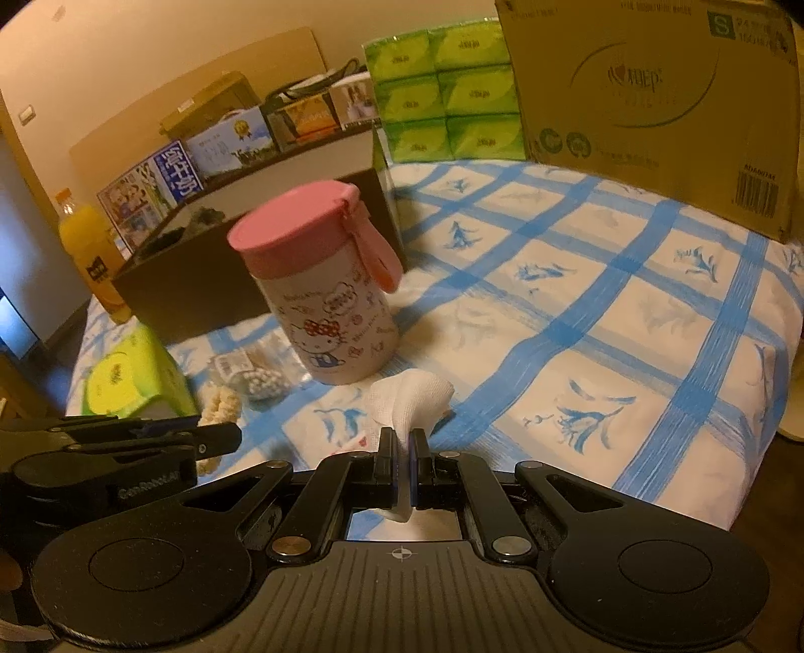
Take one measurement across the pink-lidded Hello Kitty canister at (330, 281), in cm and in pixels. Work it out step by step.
Physical span ≈ 9.4 cm
Endpoints: (275, 315), (389, 245)
Span in pixels = √((389 − 275)² + (315 − 245)²) = 134 px
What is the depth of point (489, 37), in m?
0.404
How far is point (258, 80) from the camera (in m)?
1.402
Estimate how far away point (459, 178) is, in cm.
52.0
